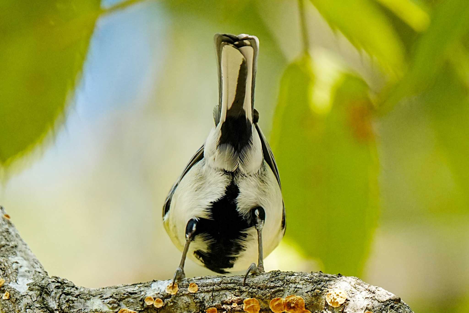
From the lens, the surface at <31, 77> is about 29.3 cm away.
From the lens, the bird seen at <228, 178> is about 28.9 cm away.
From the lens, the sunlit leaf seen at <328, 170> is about 30.9 cm away.
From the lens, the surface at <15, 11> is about 29.0 cm away.
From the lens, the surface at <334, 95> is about 30.7 cm away.
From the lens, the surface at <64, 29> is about 28.3 cm away.
